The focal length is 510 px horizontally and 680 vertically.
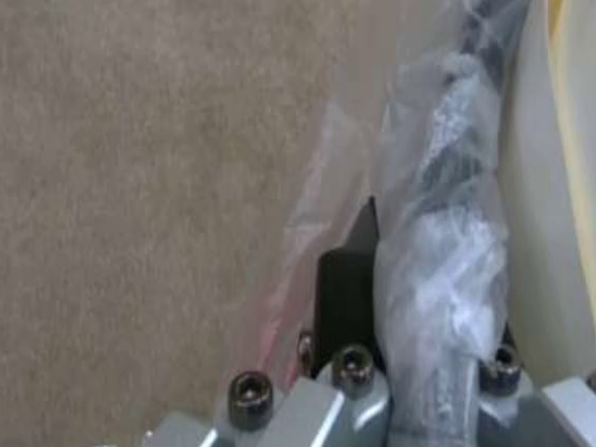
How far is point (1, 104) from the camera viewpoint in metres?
0.483

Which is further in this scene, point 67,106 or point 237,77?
point 237,77

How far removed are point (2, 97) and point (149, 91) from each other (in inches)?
5.00

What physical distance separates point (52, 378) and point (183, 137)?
0.209 m

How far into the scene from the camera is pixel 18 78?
1.634 ft

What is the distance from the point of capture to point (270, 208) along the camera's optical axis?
54.4 cm

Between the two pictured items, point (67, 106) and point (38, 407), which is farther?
point (67, 106)

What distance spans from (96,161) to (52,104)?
57 mm

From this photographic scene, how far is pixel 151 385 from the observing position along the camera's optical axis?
44.2cm

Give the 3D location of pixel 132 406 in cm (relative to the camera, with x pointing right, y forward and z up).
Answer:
(-13.4, 43.2, -11.3)

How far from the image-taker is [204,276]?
0.492 metres

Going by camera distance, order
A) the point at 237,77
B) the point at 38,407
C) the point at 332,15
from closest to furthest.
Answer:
the point at 38,407 → the point at 237,77 → the point at 332,15

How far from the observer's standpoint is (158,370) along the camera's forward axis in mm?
449

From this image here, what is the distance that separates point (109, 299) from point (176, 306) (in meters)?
0.056

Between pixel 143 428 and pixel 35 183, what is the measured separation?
0.187 m

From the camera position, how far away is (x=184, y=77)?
1.847ft

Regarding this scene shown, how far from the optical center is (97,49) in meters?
0.537

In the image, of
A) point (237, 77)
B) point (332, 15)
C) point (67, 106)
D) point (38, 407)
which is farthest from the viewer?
point (332, 15)

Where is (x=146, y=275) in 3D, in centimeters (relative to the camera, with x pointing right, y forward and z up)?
(-13.4, 47.3, -3.5)

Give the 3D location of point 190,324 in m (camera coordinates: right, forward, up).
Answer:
(-0.095, 0.473, -0.069)

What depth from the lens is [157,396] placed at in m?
0.441

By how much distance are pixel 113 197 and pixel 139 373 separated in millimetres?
125

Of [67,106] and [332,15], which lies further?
[332,15]
